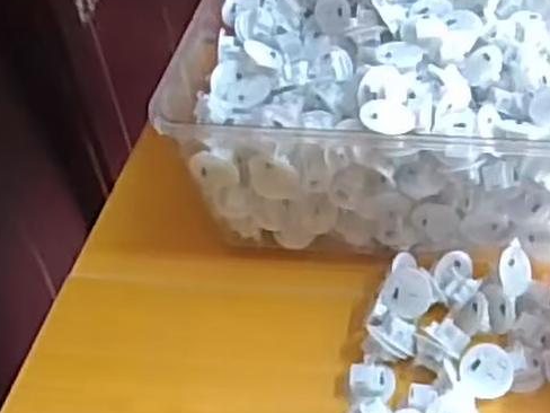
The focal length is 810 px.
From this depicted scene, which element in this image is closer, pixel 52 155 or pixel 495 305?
pixel 495 305

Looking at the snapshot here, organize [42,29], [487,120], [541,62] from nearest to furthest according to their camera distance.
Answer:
[487,120] < [541,62] < [42,29]

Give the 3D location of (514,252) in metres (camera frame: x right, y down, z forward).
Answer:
(0.165, 0.032, 0.541)

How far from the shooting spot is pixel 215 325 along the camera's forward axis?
1.901ft

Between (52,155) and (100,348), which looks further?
(52,155)

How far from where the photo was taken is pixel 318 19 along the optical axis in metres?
0.608

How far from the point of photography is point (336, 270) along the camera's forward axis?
0.597 meters

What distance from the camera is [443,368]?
50.0 centimetres

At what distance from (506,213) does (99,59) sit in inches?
19.38

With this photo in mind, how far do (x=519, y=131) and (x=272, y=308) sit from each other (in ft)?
0.704

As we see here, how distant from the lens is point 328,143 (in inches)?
19.75

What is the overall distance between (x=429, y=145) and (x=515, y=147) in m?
0.055

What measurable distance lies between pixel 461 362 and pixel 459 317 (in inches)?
1.25

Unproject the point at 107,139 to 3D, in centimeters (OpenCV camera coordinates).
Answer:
(-17.7, -7.3, 89.9)

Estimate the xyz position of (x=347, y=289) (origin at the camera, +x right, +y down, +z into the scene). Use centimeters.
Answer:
(5.3, 5.9, 58.1)

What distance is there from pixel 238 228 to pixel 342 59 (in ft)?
0.471

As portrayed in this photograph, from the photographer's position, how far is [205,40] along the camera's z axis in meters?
0.591

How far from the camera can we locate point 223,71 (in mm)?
581

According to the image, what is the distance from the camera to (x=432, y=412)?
0.488 metres

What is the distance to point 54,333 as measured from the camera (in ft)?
1.895

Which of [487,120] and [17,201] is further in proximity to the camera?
[17,201]

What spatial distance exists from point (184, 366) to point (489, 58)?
0.293m

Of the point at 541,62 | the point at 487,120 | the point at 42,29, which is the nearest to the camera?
the point at 487,120
